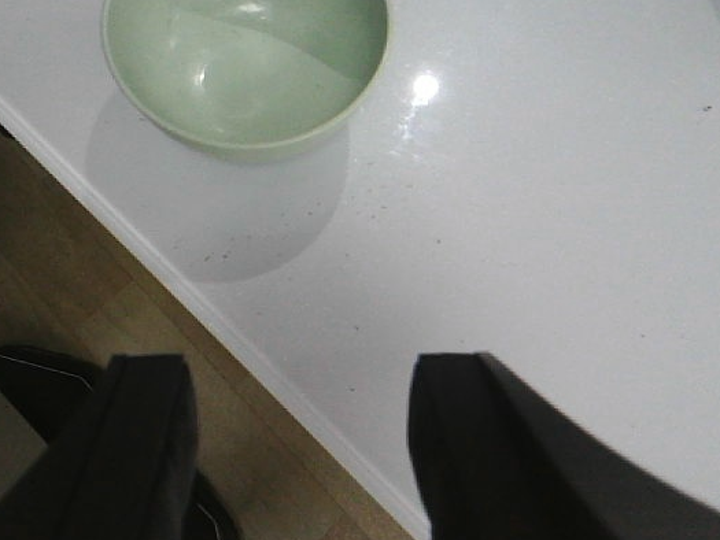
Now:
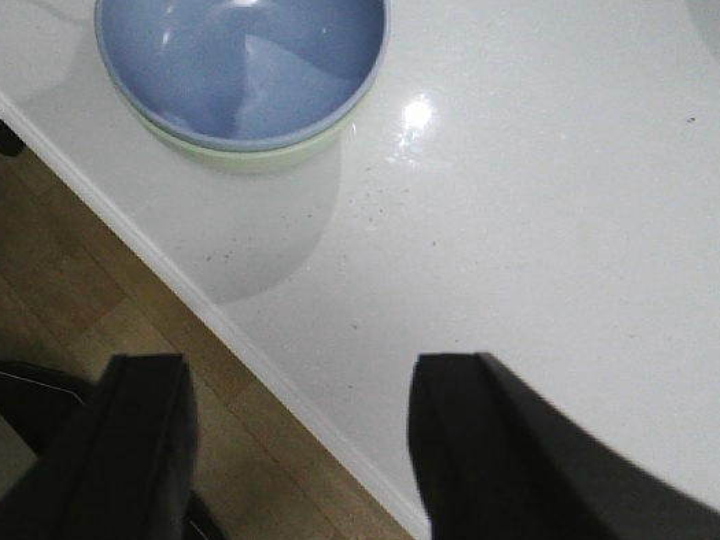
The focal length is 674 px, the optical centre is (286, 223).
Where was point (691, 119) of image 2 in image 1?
[708, 108]
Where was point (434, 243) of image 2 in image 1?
[438, 240]
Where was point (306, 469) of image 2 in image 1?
[313, 451]
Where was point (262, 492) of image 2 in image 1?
[269, 474]
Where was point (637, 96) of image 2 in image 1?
[650, 84]
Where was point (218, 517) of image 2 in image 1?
[226, 498]
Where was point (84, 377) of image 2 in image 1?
[91, 361]
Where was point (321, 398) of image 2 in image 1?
[322, 401]
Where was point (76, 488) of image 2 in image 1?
on the gripper
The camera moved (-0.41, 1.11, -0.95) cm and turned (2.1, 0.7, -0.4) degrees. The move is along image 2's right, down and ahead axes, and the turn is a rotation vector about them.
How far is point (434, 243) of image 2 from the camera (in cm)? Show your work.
In image 1: (438, 240)
Lens distortion: small
With the camera's turn undone = (438, 240) rotated by (-2.1, -0.7, 0.4) degrees = (429, 266)
Parallax in y = 266 - 243 = 23 px
Pixels from centre = 266 - 223 = 43 px
Depth = (focal length * move down - pixels from centre * move ahead) / parallax = (674 * 1.11 - 43 * (-0.95)) / 23 = (748.14 - (-40.85)) / 23 = 788.99 / 23 = 34.3 cm
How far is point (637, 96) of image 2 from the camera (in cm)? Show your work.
In image 1: (650, 84)
Lens distortion: small
With the camera's turn undone = (650, 84) rotated by (-2.1, -0.7, 0.4) degrees = (638, 113)
Parallax in y = 113 - 96 = 17 px
Pixels from centre = 113 - 223 = -110 px
Depth = (focal length * move down - pixels from centre * move ahead) / parallax = (674 * 1.11 - (-110) * (-0.95)) / 17 = (748.14 - 104.5) / 17 = 643.64 / 17 = 37.9 cm
